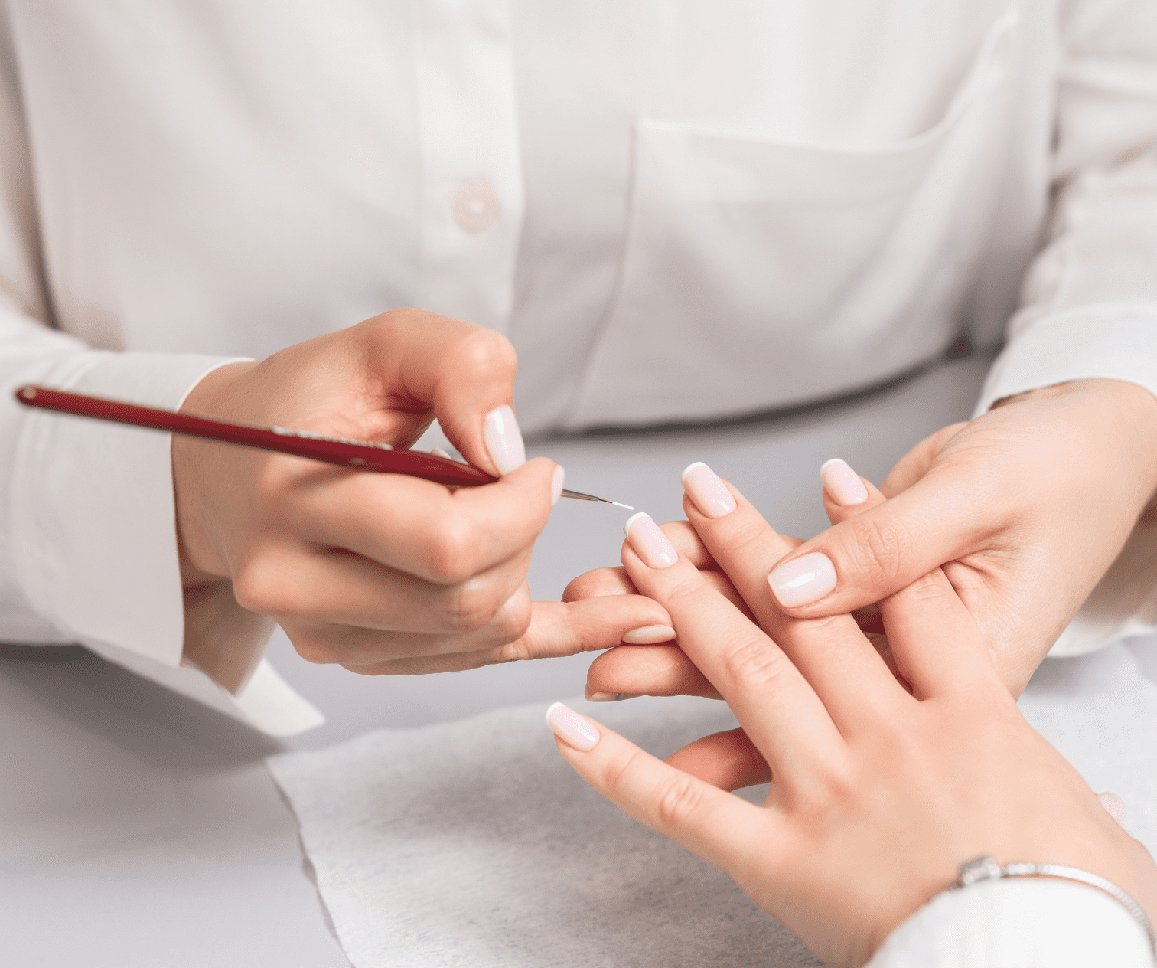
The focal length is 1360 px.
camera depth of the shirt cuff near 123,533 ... 36.8 cm
